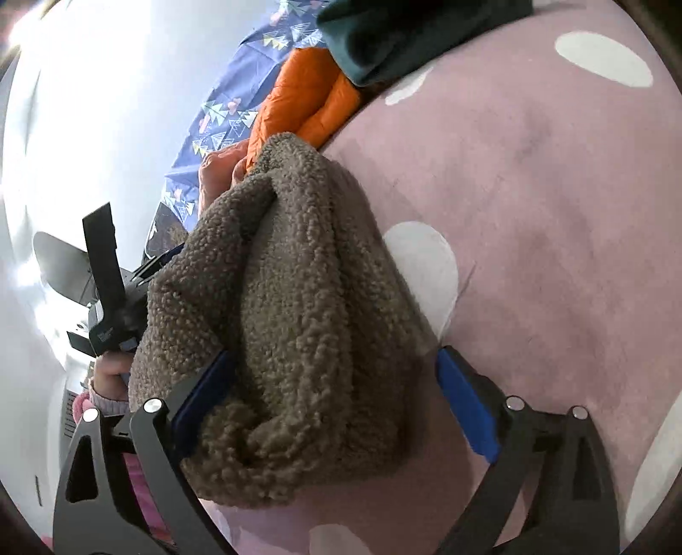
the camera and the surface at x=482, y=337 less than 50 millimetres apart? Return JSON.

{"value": false}

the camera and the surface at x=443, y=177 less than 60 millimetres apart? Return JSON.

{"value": false}

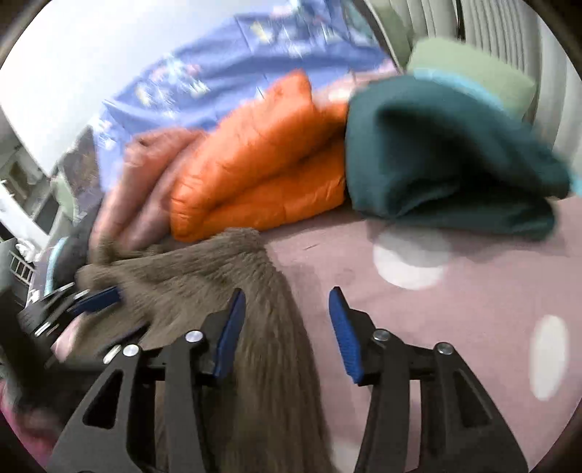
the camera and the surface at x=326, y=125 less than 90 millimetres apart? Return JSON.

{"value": false}

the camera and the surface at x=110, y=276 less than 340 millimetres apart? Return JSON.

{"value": true}

